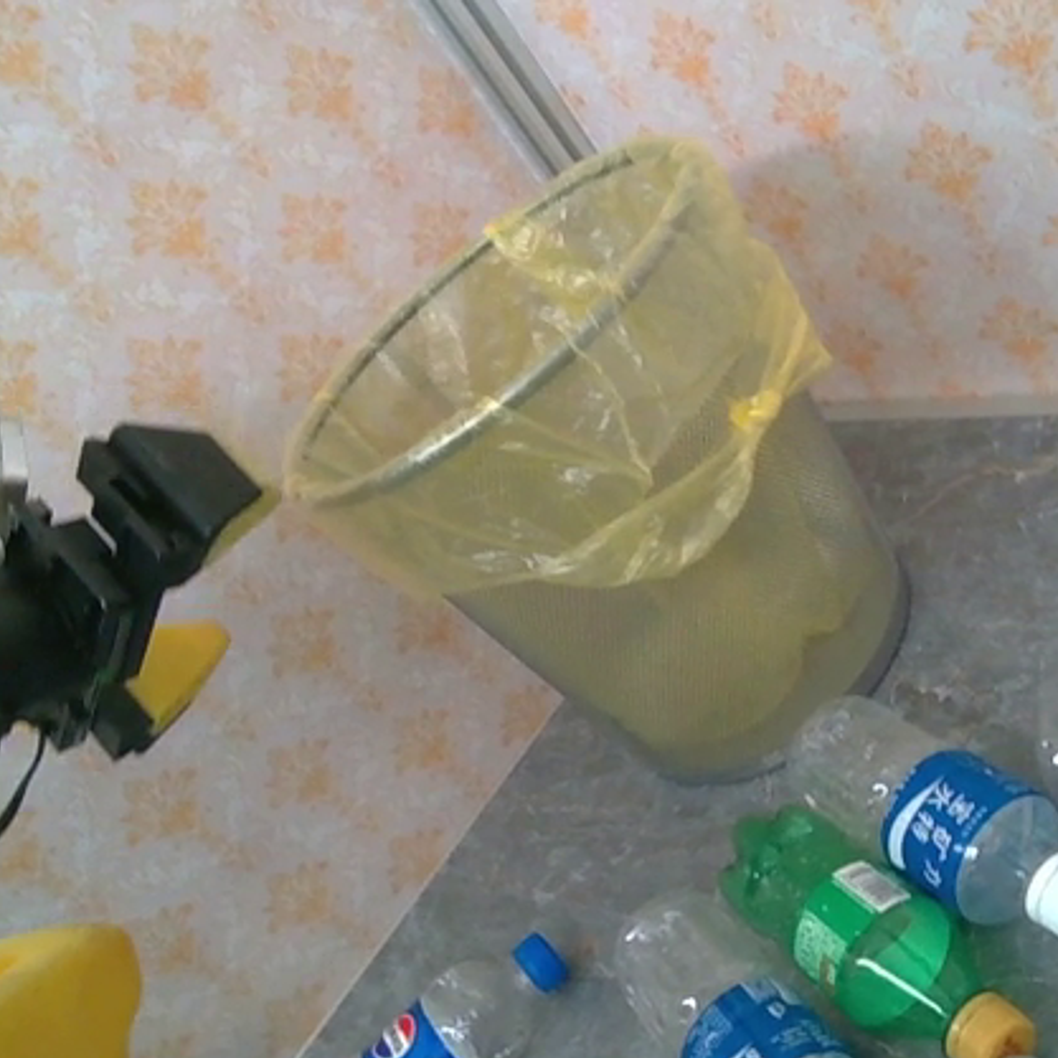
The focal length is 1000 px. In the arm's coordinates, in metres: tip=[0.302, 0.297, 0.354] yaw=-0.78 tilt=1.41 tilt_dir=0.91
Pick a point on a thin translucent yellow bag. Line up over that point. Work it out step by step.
Thin translucent yellow bag: at (577, 483)
Spot straight below the gripper: below the image
Offset right in the image: about -0.096 m
Offset up in the image: about 0.306 m
Image right, in the arm's axes = (cos(yaw), sin(yaw)) = (cos(-0.78), sin(-0.78)) = (0.711, -0.703)
Image up, in the arm's axes = (-sin(yaw), cos(yaw)) = (0.703, 0.711)
Move = offset right * image right + offset up * image up = -0.096 * (0.711, -0.703) + 0.306 * (0.703, 0.711) = (0.147, 0.285) m
Goal = tip + move = (0.302, 0.297) + (0.147, 0.285) = (0.449, 0.582) m
Length of the move = sqrt(0.147^2 + 0.285^2) = 0.321 m
Lined up before moving (within 0.02 m)? 0.321 >= 0.02, so no
